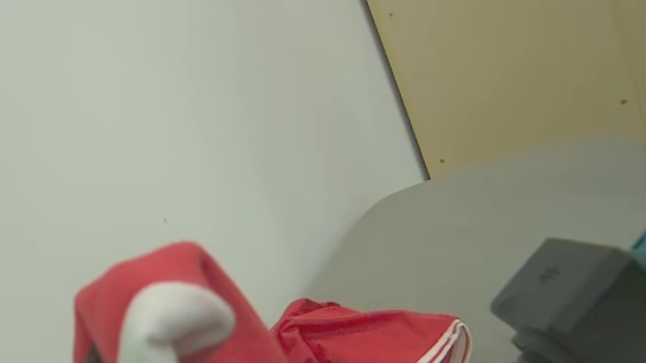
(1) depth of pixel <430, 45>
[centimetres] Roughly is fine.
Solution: 191 centimetres
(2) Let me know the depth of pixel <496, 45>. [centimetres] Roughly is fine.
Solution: 188 centimetres
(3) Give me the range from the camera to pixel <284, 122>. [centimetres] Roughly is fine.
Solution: 126 centimetres
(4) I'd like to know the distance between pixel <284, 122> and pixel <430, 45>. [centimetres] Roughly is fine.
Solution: 80 centimetres
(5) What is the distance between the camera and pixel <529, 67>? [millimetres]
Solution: 1875 millimetres
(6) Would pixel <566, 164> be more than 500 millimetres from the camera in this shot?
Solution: yes
